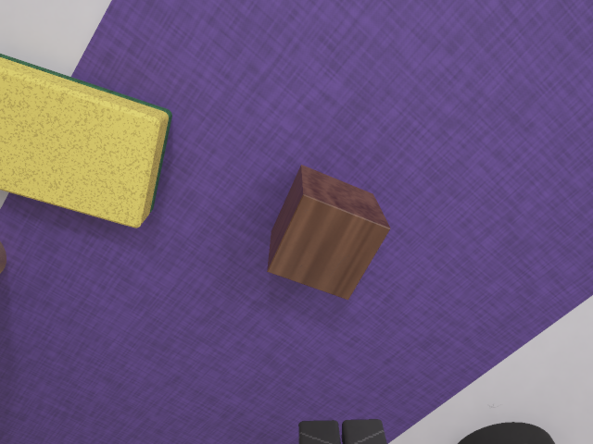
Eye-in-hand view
Can you tell how far the spot at <474, 333> is from the camera?
Answer: 27.7 centimeters from the camera.
I'd like to know which is nearer the camera: the spot at <524, 155> or the block @ <326, 233>.
Answer: That would be the block @ <326, 233>.
Please report the distance between the lens and the sponge @ <79, 143>.
Answer: 19.0 centimeters.
Is the gap between the camera and the spot at <42, 360> smaller than 20 centimeters? Write 1 for yes and 0 for no.
Answer: 0
Looking at this photo, what's the depth of the spot at <470, 7>?
Answer: 18.8 centimeters from the camera.
In this picture, how far from the camera is the spot at <523, 129>?
Answer: 21.4 centimeters or so.
What distance separates the spot at <440, 35> from the camera?
Answer: Its depth is about 19.4 centimeters.
The spot at <234, 329> — depth?
Answer: The depth is 27.3 centimeters.
